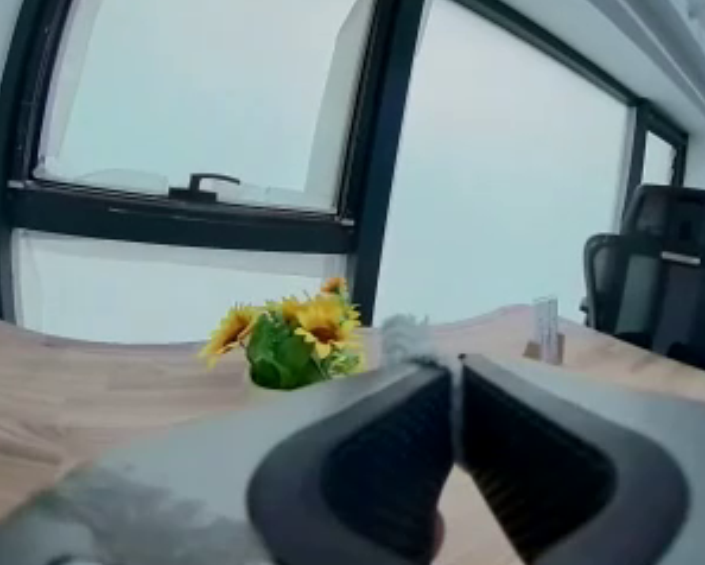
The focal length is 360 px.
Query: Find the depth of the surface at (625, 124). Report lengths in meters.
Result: Maybe 1.527 meters.
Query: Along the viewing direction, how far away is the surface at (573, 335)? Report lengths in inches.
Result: About 32.5 inches from the camera.
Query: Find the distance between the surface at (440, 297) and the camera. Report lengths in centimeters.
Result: 128.7 centimeters from the camera.
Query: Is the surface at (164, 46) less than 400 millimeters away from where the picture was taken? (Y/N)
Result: N
